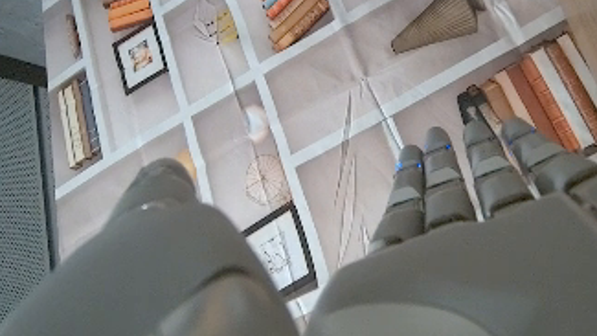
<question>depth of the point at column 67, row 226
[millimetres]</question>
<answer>approximately 807 millimetres</answer>
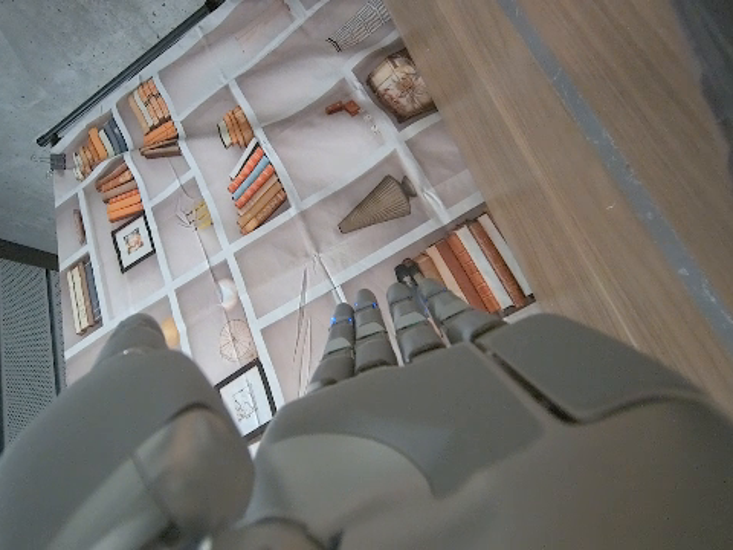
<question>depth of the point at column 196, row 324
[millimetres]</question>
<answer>approximately 597 millimetres</answer>
